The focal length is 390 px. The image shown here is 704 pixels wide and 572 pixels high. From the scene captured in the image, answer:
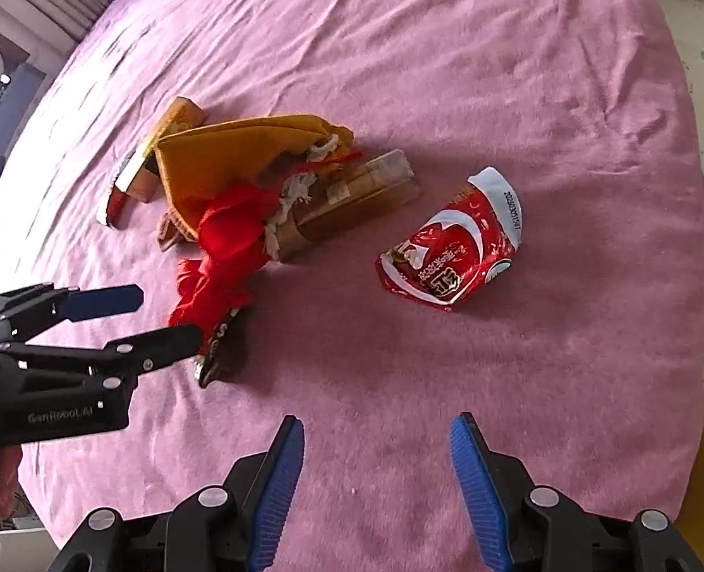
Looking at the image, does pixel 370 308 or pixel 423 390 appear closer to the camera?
pixel 423 390

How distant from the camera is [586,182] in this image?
21.9 cm

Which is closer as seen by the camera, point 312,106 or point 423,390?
point 423,390

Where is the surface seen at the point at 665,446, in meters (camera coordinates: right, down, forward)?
(0.185, 0.090, 0.159)

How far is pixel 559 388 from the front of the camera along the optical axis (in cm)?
19.1

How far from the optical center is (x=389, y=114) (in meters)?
0.29

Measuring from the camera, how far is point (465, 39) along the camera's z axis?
289 mm

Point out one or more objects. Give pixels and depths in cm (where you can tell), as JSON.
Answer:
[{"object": "brownish clear packet", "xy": [354, 198]}, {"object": "dark wrapper", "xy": [209, 359], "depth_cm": 25.7}, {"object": "red-and-white snack bag", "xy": [450, 256], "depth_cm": 21.4}]

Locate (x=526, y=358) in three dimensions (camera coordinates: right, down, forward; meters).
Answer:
(0.099, 0.040, 0.204)

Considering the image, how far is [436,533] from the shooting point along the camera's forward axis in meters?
0.19

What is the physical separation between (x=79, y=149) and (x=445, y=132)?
69.1cm

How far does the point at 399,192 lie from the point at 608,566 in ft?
0.77

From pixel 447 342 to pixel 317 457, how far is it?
10.9cm

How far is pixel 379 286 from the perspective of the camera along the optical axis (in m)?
0.25

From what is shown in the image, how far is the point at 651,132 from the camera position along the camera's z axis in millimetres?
211

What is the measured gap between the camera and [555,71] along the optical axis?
0.25 meters

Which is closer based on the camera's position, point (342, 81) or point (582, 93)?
point (582, 93)

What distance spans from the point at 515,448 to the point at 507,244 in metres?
0.12
